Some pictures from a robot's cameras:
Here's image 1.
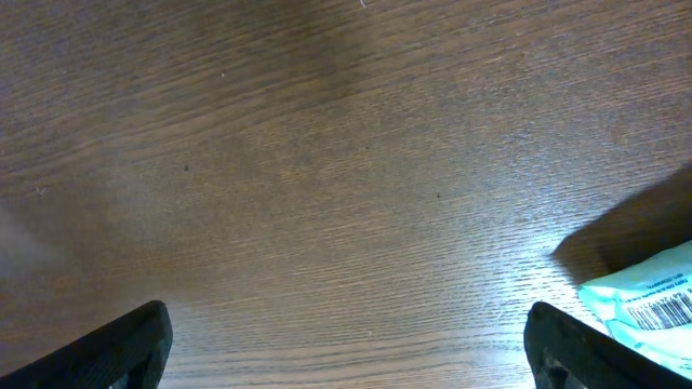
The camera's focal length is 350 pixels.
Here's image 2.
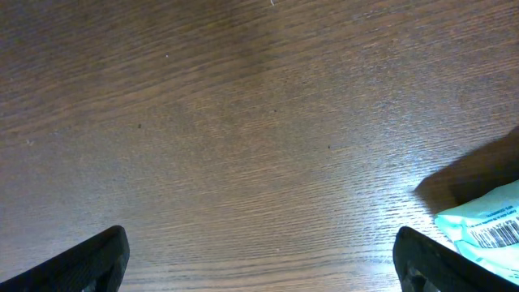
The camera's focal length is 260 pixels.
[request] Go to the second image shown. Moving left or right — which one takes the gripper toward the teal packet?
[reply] Right
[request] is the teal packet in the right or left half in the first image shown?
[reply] Right
